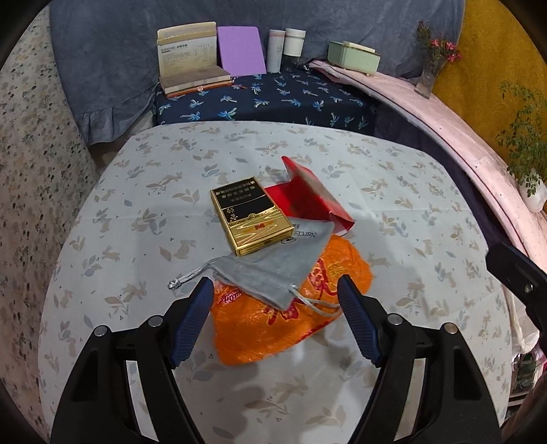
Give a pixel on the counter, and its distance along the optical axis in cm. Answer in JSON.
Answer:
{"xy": [393, 191], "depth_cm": 27.1}

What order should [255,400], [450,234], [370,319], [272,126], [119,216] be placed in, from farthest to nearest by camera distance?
[272,126], [450,234], [119,216], [255,400], [370,319]

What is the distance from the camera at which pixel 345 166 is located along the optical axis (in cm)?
29.1

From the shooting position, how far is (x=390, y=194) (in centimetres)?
26.5

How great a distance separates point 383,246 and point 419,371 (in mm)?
148

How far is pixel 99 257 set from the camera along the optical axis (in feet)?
0.562

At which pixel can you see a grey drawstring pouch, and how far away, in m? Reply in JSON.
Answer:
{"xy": [274, 270], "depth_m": 0.152}

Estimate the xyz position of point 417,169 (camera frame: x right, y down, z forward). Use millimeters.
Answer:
(270, -99, 323)

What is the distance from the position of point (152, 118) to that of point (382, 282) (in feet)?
2.684

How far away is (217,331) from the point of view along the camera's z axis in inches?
5.17

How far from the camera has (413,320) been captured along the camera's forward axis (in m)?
0.162

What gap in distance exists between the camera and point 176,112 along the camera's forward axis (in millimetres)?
416

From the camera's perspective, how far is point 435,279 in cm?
19.1

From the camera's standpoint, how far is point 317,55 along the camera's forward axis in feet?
2.261

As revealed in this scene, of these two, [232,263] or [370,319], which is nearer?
[370,319]

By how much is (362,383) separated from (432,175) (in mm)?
381

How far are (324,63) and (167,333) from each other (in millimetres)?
989

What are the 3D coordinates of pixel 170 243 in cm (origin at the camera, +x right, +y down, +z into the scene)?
(-10.5, 2.2, 19.4)
